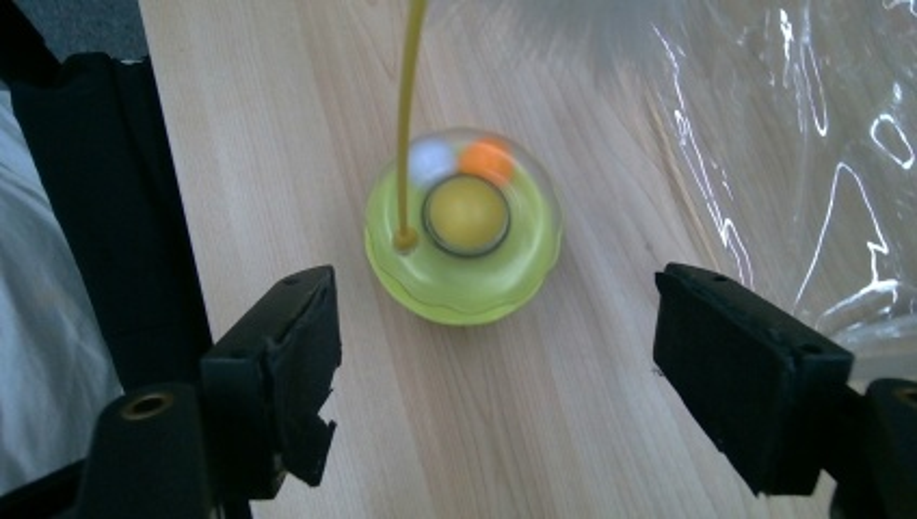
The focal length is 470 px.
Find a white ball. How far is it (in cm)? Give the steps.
Pixel: (431, 156)
Edge pixels: (409, 162), (457, 162)
Span in the image = 457 - 409 = 48 px
Actual span ≈ 2.0 cm
Depth = focal length * actual span / span in the image = 470 * 2.0 / 48 = 19.6 cm
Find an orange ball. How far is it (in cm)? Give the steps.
Pixel: (485, 158)
Edge pixels: (464, 149), (513, 167)
Span in the image = sqrt((513 - 464)^2 + (167 - 149)^2) = 52 px
Actual span ≈ 2.2 cm
Depth = focal length * actual span / span in the image = 470 * 2.2 / 52 = 19.9 cm
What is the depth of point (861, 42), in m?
0.296
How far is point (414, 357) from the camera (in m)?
0.239
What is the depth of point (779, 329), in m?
0.069
